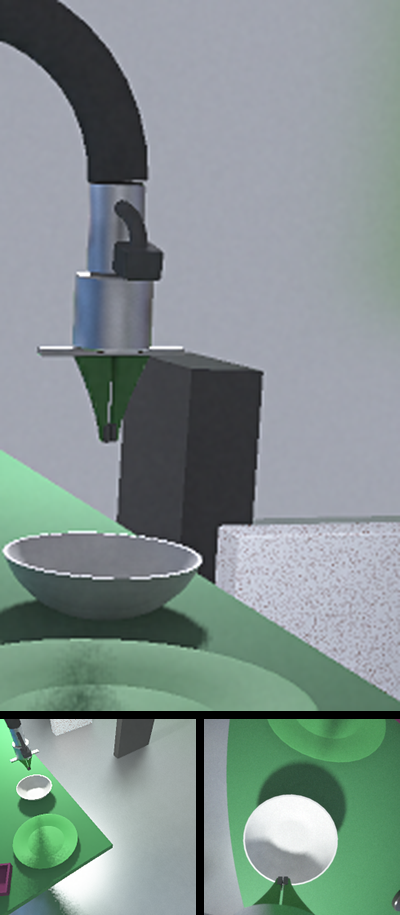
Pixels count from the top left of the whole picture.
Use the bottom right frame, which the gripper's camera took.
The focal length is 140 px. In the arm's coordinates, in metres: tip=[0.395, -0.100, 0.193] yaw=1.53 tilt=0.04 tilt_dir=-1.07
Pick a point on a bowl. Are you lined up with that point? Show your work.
Bowl: pixel (290, 839)
Where the gripper would land: (289, 844)
Gap right in the picture ≈ 0.003 m
Gap up in the picture ≈ 0.011 m
Picture right, in the arm's axes = (cos(yaw), sin(yaw)) = (cos(1.53), sin(1.53)) = (0.041, 0.999)
Picture up, in the arm's axes = (-sin(yaw), cos(yaw)) = (-0.999, 0.041)
Move = gap right · picture right + gap up · picture up = 0.003 · (0.041, 0.999) + 0.011 · (-0.999, 0.041) = (-0.011, 0.003) m
New position = tip + move = (0.395, -0.100) + (-0.011, 0.003) = (0.384, -0.097) m
Length of the move = √((-0.011)² + 0.003²) = 0.011 m
Lined up (within 0.02 m)? 0.011 < 0.02, so yes
